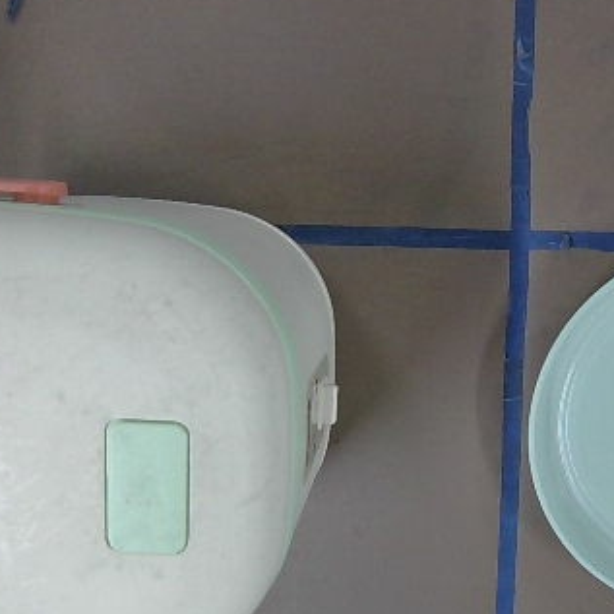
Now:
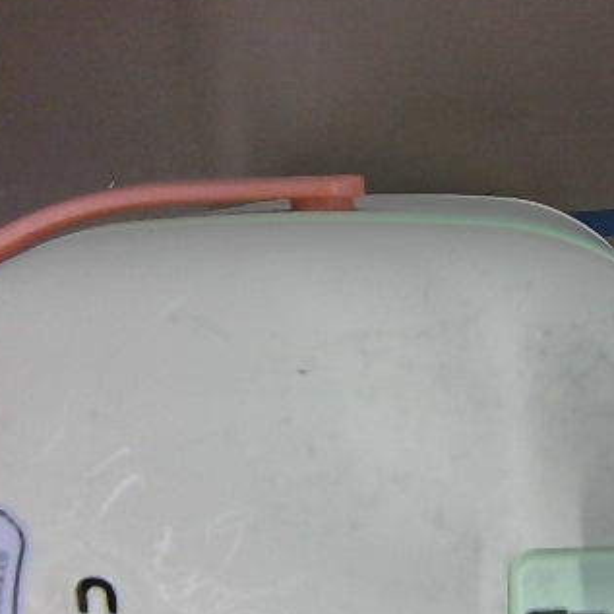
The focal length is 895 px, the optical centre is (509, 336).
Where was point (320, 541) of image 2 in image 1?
out of view
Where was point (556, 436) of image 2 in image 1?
[136, 349]
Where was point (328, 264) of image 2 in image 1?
[5, 234]
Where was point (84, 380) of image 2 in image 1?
out of view
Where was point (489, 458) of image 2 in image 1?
[93, 359]
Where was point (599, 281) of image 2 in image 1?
[176, 259]
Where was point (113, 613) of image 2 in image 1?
out of view
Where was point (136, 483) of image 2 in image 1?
out of view
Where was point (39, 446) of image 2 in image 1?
out of view
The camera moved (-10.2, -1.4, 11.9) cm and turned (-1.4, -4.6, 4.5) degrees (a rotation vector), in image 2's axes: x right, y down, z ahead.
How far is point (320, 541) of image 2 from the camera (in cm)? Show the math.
In image 1: out of view, so can't triangulate
Depth ≈ 17.1 cm
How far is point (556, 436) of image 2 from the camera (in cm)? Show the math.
In image 1: (136, 349)
Lens distortion: small
With the camera's turn undone = (136, 349) rotated by (1.4, 4.6, -4.5) degrees = (219, 353)
Disparity in x = 219 - 556 = -337 px
Pixels from centre = 219 - 509 = -290 px
Depth = (focal length × move right - pixels from centre × move ahead) / disparity = (895 × (-10.2) - (-290) × 11.9) / (-337) = (-9129 - (-3451)) / (-337) = -5678 / (-337) = 16.8 cm
